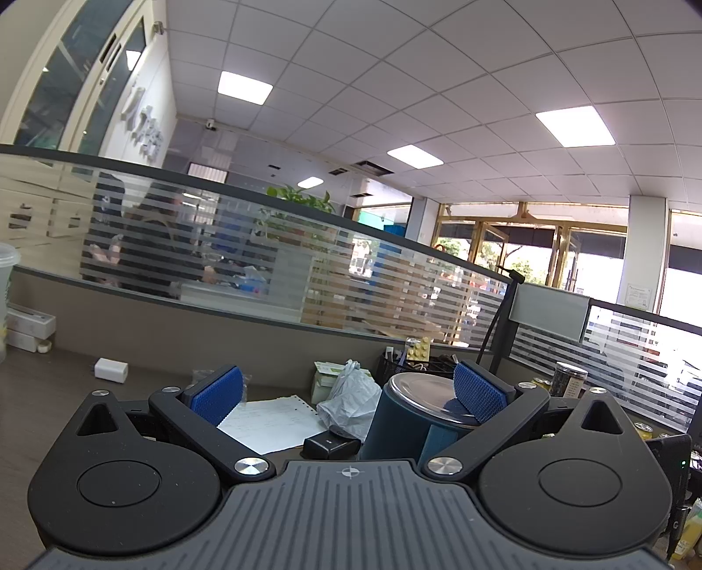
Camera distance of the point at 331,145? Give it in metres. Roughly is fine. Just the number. 4.06
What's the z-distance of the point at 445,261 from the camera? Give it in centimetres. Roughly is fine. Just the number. 69
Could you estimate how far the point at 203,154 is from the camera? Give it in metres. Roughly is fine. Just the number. 4.05
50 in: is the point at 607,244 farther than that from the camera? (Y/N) Y
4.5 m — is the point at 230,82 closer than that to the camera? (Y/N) Y
